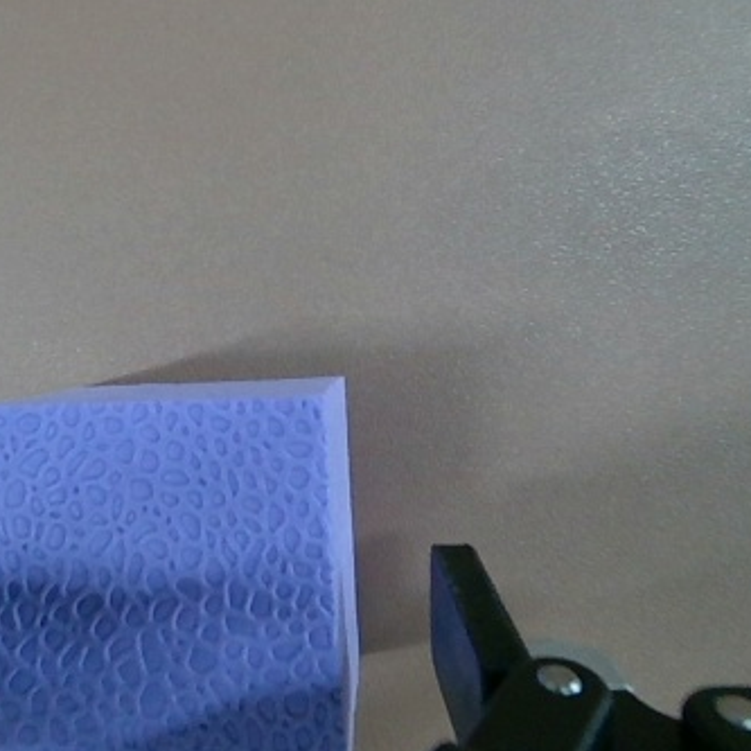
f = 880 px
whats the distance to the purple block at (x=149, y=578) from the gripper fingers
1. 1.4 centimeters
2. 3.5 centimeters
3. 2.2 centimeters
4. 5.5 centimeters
2
